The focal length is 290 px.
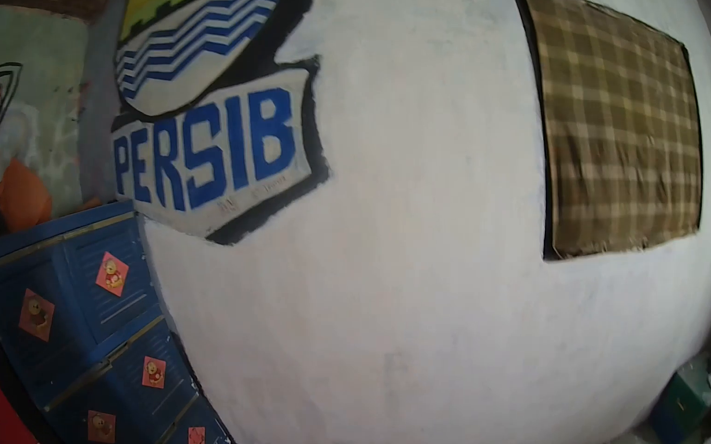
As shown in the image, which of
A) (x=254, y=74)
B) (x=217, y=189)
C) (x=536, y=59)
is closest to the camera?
(x=536, y=59)

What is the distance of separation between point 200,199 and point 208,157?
0.131 metres

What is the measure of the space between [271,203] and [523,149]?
2.179 feet

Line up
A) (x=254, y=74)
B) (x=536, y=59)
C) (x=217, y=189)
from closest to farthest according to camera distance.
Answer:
(x=536, y=59) → (x=254, y=74) → (x=217, y=189)

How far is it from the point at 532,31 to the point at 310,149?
2.231ft

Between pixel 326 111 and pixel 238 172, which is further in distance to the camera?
pixel 238 172

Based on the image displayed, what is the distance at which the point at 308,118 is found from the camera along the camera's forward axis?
0.672 meters

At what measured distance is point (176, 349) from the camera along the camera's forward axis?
882mm

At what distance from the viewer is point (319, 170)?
0.698 meters

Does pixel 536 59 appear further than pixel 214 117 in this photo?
No

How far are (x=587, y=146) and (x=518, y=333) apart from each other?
0.582 meters

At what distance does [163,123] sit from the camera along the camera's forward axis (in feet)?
2.474

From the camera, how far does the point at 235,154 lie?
2.367 feet

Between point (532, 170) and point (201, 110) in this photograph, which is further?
point (201, 110)

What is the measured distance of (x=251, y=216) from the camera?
0.749 meters

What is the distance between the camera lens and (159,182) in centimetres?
79.5

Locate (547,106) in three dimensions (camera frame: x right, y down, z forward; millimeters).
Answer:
(489, -299, 564)

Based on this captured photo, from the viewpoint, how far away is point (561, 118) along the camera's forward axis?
0.565 meters

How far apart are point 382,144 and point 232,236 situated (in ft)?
1.607

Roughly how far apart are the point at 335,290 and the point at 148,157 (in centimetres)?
78.8

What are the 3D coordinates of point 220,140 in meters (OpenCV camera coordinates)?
(-0.382, -0.230, 0.719)

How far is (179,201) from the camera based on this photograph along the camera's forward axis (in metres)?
0.792

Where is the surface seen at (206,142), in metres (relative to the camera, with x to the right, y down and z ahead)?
(-0.436, -0.232, 0.730)
